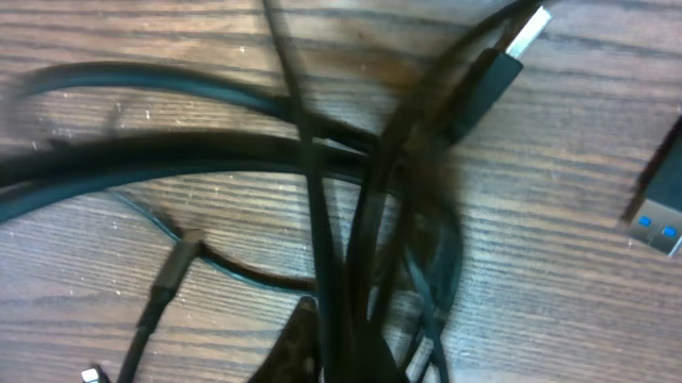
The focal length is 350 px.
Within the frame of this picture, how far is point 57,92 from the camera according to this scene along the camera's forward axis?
0.454 ft

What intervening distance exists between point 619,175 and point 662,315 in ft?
0.18

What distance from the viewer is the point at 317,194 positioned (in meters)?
0.12

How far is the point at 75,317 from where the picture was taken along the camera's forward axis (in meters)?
0.20

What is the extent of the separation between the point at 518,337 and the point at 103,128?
18.5cm

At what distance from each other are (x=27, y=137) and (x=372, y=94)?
0.15 metres

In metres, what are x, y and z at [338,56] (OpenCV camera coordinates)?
(0.000, -0.042, 0.109)

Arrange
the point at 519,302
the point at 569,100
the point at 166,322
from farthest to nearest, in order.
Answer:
the point at 166,322, the point at 519,302, the point at 569,100

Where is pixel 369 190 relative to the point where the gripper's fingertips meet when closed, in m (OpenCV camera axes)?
(0.011, -0.034, 0.023)

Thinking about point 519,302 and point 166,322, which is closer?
point 519,302

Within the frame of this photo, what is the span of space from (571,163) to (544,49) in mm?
35

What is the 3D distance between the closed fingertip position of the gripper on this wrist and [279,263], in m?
0.06

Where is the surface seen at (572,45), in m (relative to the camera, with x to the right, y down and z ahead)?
(0.064, -0.040, 0.094)

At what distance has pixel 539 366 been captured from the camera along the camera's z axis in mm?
136

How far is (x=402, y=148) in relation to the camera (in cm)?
11.3

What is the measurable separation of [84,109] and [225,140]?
0.06 m

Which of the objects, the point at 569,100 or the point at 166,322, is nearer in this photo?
the point at 569,100

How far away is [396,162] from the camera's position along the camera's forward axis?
114mm

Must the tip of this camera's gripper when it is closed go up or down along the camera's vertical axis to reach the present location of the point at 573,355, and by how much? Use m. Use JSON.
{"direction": "down", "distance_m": 0.029}

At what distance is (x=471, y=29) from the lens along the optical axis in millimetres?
98

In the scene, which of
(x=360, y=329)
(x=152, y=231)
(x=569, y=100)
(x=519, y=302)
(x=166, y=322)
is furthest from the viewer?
(x=166, y=322)

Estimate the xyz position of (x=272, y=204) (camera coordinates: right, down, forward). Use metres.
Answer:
(-0.026, 0.006, 0.136)

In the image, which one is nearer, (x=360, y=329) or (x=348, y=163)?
(x=360, y=329)

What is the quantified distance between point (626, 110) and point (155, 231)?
0.18 meters

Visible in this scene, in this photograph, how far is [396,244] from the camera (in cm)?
12.1

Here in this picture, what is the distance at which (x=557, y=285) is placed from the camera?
122mm

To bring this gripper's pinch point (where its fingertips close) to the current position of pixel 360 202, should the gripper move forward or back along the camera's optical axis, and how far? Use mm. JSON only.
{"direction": "forward", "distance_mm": 26}
